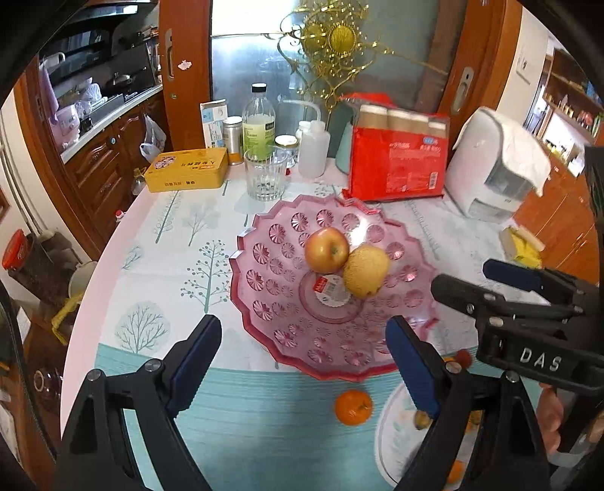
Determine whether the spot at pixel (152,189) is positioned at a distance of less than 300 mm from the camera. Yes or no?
No.
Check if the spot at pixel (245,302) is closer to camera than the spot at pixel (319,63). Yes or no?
Yes.
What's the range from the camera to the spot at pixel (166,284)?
Approximately 313 mm.
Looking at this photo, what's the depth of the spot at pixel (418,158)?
Approximately 424 mm.
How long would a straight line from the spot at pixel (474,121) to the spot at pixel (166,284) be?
Approximately 754 mm.
